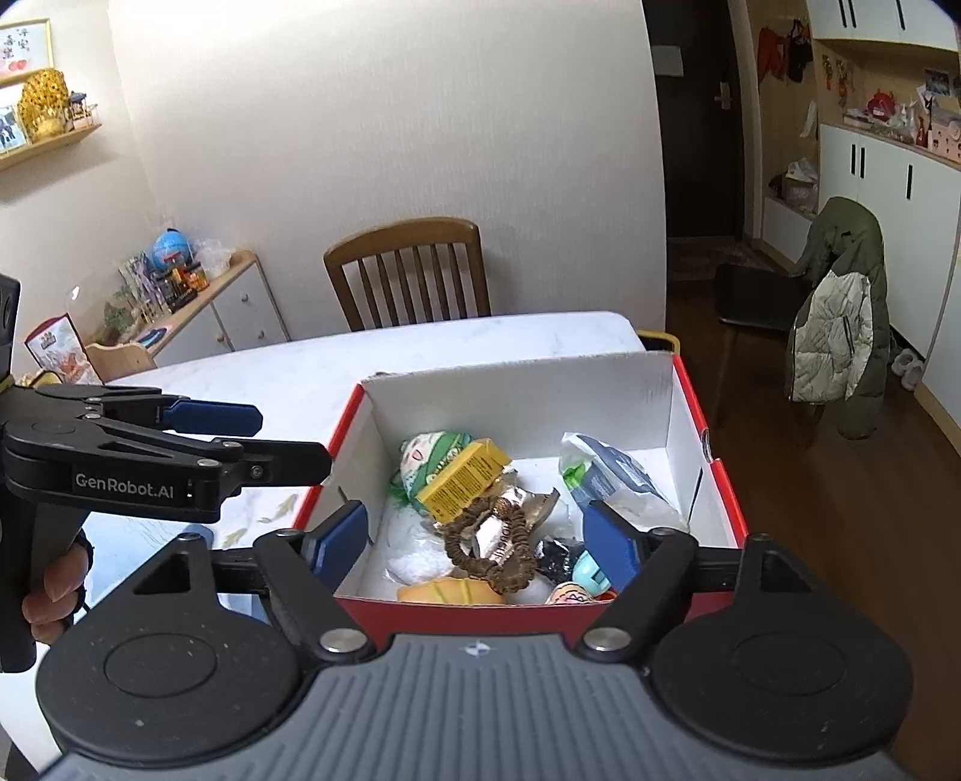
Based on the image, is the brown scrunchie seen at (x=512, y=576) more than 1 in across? yes
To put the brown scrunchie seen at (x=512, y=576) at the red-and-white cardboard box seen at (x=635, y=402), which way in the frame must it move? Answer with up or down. up
